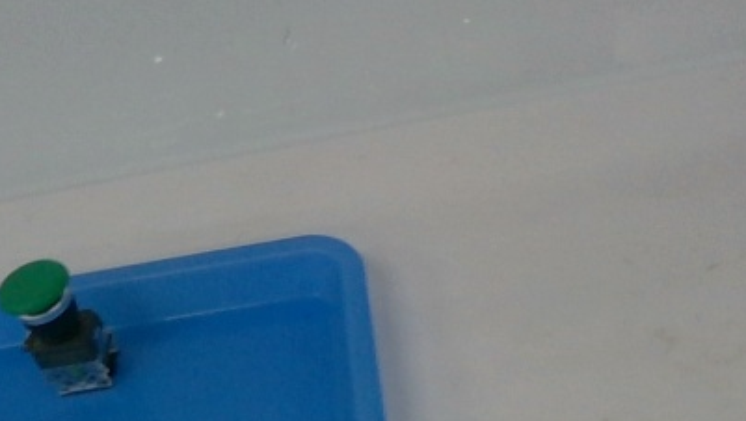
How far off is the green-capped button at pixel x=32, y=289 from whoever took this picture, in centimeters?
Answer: 37.5
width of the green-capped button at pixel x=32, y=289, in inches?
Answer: 1.3
